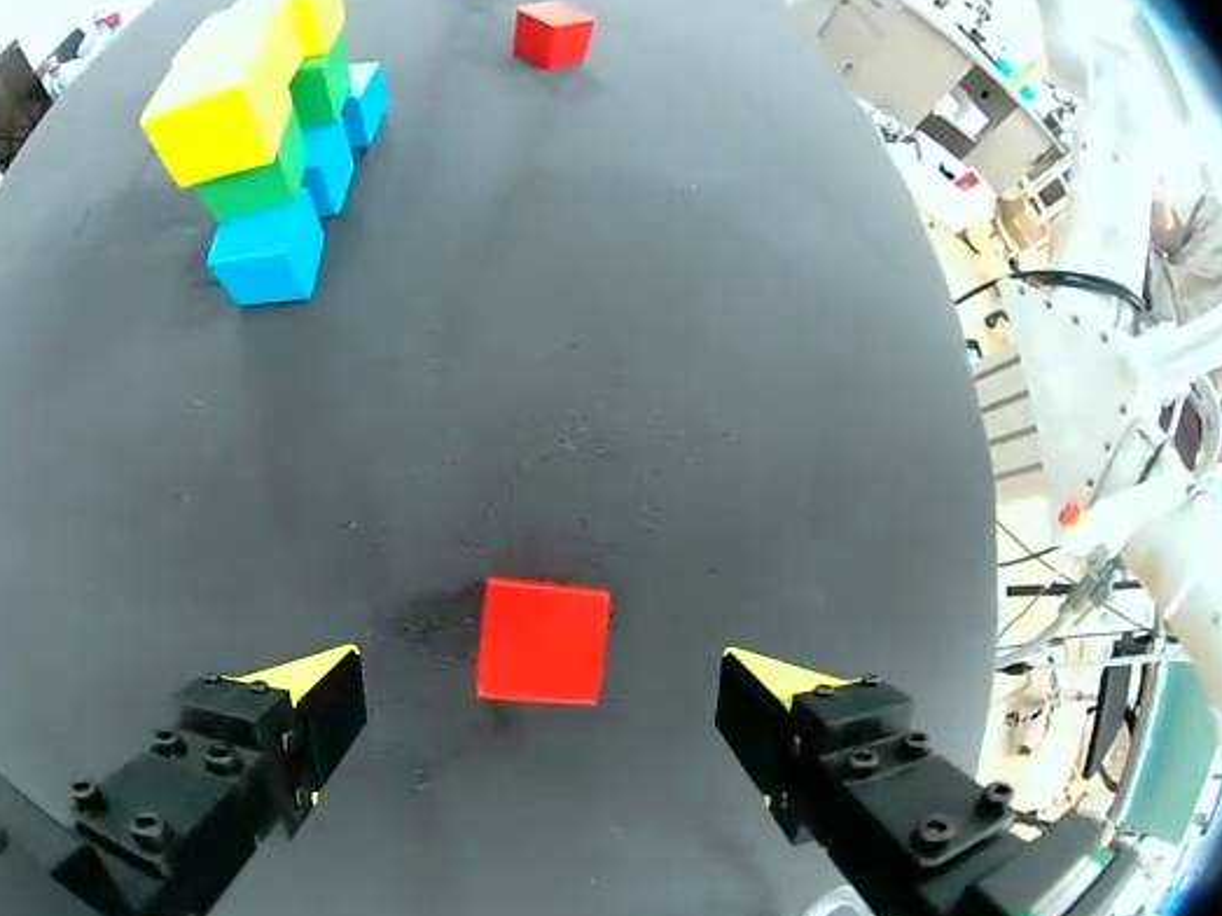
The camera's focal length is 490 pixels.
I'd like the distance from the camera to the red cube at pixel (545, 629). I need it in centimeters. Answer: 11.7
Determine whether the red cube at pixel (545, 629) is wider than 4.7 centimetres. (Y/N) Answer: N.
Quick one: depth of the blue end cube at pixel (265, 253)? I need it in centimeters. Answer: 12.5
